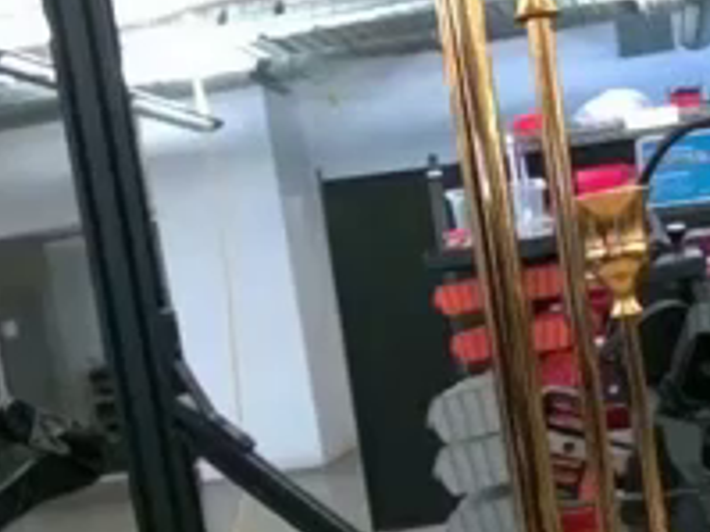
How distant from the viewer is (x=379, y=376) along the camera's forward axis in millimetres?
4975

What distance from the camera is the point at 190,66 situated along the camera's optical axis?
5.561 meters

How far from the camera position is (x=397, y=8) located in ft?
17.642

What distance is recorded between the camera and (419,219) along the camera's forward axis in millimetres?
5005

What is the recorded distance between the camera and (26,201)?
5787 millimetres

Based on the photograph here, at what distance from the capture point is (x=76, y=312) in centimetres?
570.4

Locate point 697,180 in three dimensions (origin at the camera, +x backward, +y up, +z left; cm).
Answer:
(-230.1, 17.6, -69.5)

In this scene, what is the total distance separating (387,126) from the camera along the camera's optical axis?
550.1cm

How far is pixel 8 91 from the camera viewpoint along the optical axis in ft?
19.239

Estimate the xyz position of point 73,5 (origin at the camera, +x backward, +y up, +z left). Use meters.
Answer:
(-0.817, 0.166, 0.176)

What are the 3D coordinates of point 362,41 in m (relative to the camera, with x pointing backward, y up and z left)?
(-5.521, 1.015, -0.064)

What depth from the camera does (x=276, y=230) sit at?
18.208 feet
